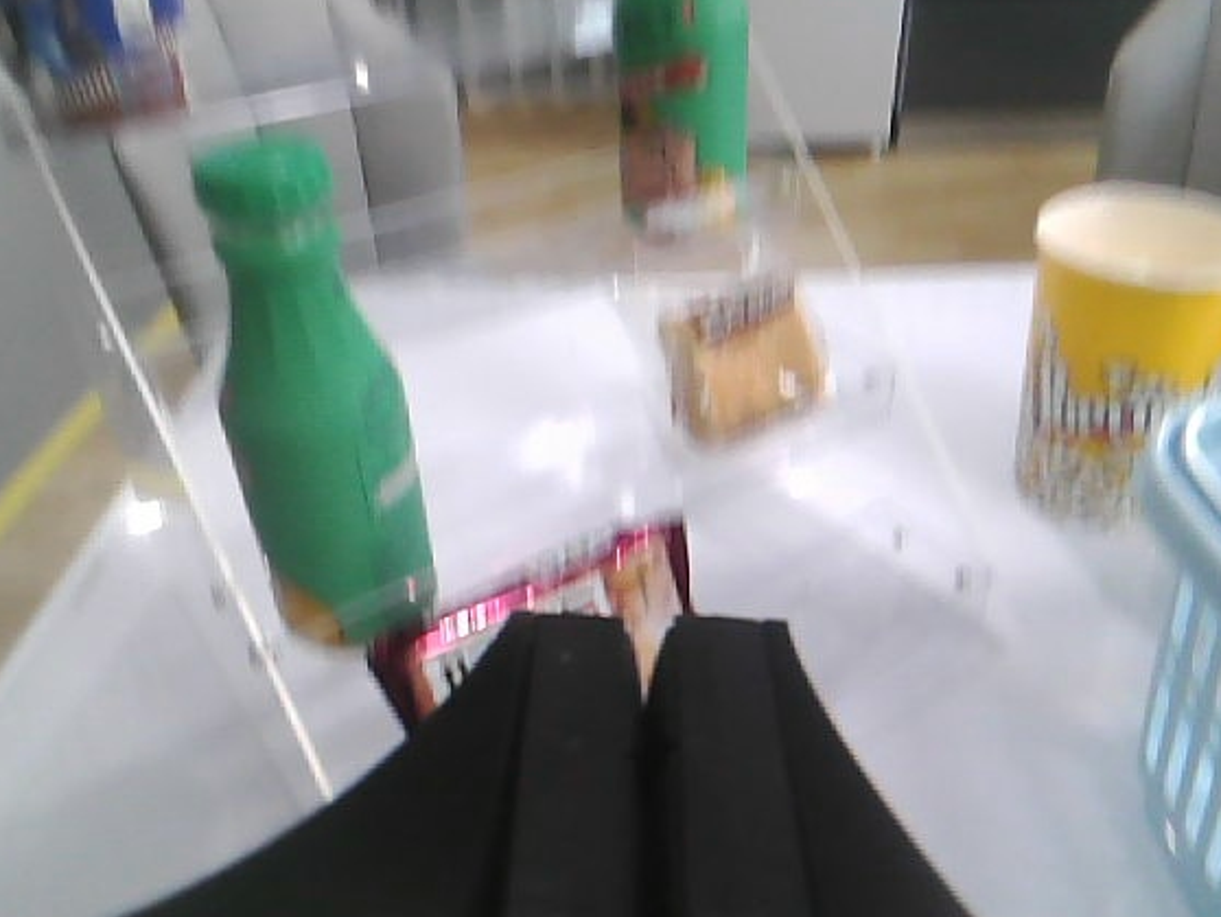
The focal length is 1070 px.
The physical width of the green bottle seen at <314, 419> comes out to 61 mm.
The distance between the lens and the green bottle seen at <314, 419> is 375 mm.
